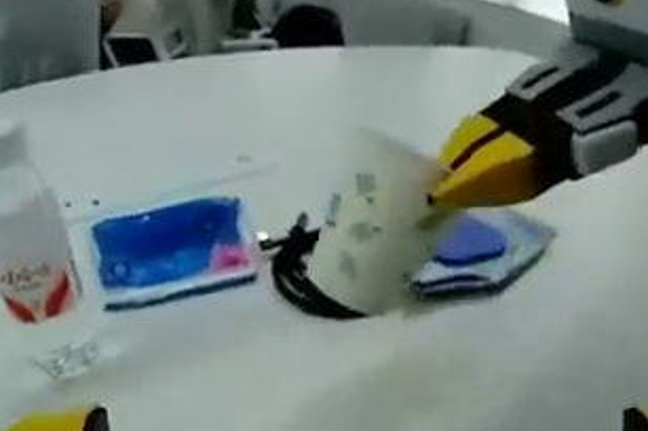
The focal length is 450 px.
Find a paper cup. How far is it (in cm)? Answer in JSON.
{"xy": [383, 231], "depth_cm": 20.4}
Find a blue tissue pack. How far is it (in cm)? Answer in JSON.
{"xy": [184, 248], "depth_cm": 36.3}
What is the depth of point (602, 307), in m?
0.380
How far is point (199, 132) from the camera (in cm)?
59.4
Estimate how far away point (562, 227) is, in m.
0.493
